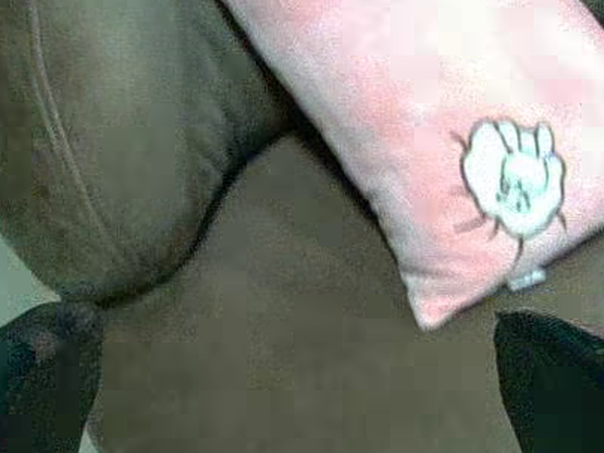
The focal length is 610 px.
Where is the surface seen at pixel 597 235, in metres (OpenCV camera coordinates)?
(0.243, 0.008, 0.522)

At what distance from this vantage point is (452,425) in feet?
1.36

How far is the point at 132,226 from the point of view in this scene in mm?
461

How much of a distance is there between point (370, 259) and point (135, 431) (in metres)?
0.23

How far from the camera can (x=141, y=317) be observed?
49.7 cm

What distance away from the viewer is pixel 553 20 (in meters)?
0.48

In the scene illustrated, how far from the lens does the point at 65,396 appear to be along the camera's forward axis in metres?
0.08

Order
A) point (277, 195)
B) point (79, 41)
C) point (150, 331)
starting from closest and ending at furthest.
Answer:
point (79, 41), point (150, 331), point (277, 195)

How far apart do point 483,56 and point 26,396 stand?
0.44 meters

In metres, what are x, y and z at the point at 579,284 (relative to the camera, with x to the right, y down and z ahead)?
(0.214, 0.046, 0.486)

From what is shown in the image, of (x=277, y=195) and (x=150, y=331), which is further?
(x=277, y=195)

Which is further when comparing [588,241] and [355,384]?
[588,241]

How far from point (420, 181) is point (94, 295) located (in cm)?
27.7

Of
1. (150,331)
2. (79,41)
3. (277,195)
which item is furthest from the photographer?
(277,195)

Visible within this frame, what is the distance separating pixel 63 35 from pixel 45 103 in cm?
4.8

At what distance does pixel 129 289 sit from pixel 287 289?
135 mm

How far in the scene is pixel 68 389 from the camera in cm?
8.1

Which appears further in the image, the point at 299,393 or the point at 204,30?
the point at 204,30

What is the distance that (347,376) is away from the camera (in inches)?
17.29

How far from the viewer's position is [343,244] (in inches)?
20.60

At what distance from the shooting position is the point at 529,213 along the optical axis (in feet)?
1.46

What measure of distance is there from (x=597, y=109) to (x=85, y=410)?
46.8cm

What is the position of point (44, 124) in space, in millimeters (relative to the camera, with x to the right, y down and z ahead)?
(-172, -68, 398)
